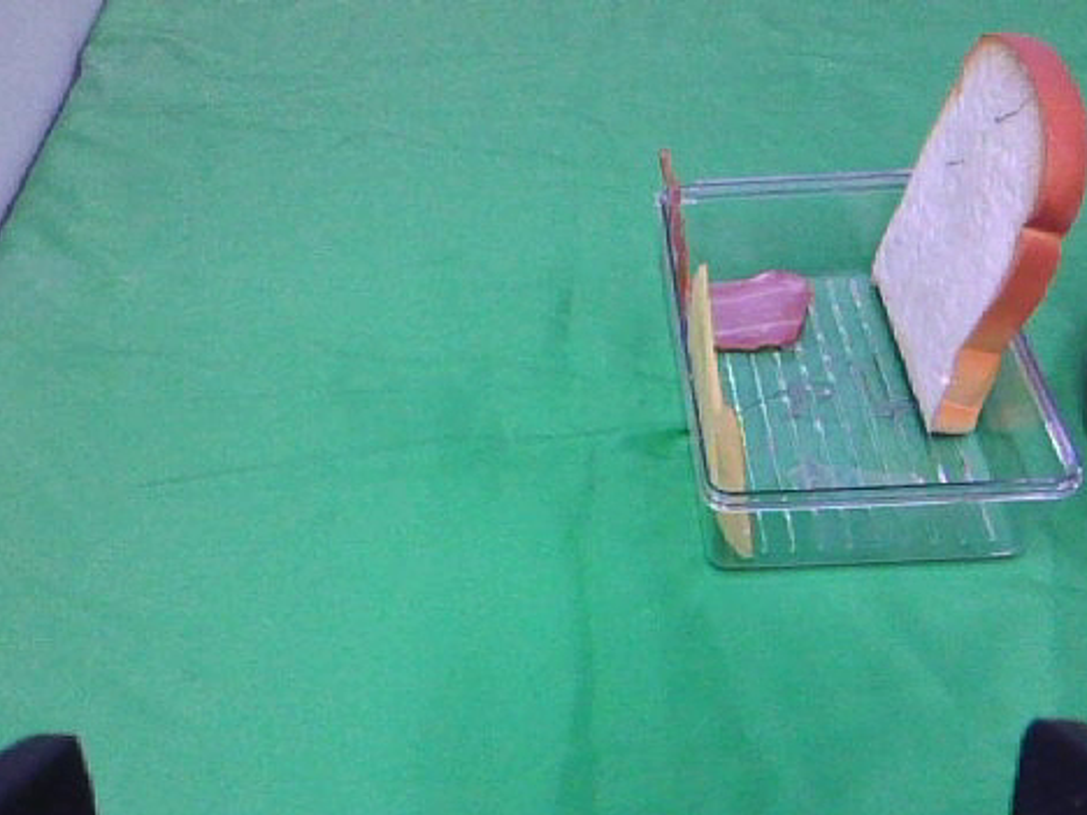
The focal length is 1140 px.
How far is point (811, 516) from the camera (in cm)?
41.4
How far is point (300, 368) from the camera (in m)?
0.518
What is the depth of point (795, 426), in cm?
48.7
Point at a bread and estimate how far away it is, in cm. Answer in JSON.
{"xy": [969, 244], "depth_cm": 44.6}
